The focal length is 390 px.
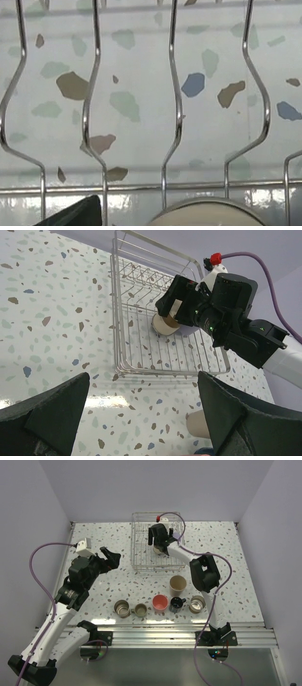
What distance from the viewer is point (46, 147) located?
23.5 centimetres

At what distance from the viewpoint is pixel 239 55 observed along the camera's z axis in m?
0.227

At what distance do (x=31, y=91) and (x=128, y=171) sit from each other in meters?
0.076

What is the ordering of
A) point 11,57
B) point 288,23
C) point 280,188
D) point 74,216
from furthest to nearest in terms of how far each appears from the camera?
point 11,57
point 288,23
point 280,188
point 74,216

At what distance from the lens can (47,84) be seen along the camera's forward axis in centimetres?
24.4

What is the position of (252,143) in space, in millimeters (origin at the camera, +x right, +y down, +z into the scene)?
(57, 17, 214)

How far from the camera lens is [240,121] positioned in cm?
21.8

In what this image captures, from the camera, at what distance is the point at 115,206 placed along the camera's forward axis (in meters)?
0.219

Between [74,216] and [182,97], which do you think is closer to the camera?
[74,216]

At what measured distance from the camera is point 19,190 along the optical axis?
9.12 inches

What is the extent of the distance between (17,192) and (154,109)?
91 millimetres

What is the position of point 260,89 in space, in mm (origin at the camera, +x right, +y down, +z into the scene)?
(63, -14, 220)

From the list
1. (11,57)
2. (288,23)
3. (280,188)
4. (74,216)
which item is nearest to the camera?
(74,216)

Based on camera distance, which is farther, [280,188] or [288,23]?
[288,23]

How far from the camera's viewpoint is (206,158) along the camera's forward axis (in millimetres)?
217

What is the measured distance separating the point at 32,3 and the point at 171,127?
116mm

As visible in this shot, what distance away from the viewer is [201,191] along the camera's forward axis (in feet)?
0.697

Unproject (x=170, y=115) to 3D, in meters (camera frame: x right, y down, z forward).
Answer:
(0.012, 0.002, 0.226)

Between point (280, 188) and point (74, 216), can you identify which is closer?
point (74, 216)

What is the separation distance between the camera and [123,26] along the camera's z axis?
0.244 m

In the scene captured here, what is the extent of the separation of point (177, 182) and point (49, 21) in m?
0.125

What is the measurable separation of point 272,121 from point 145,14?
0.099m
